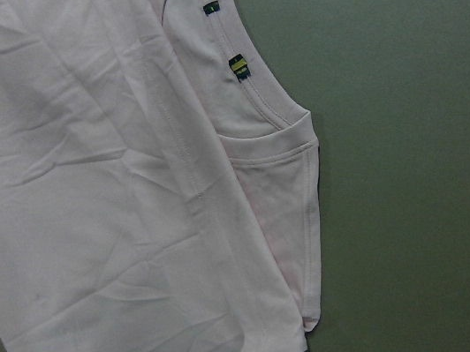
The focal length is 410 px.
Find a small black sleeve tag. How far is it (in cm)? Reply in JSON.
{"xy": [238, 63], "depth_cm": 31.4}
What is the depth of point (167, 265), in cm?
34.2
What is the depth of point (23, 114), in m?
0.37
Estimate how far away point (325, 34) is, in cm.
29.5
